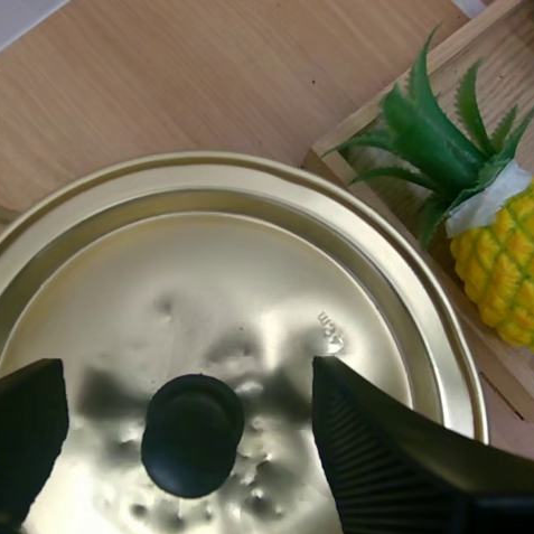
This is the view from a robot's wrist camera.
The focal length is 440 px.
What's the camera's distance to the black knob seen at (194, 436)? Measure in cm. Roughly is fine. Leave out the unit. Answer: 10
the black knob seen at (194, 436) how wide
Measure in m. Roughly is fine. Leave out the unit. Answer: 0.02
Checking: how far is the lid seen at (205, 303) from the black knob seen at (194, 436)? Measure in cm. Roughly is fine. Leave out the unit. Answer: 4
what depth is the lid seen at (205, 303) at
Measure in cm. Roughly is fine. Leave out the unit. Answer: 14
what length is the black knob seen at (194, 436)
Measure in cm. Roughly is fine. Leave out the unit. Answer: 3
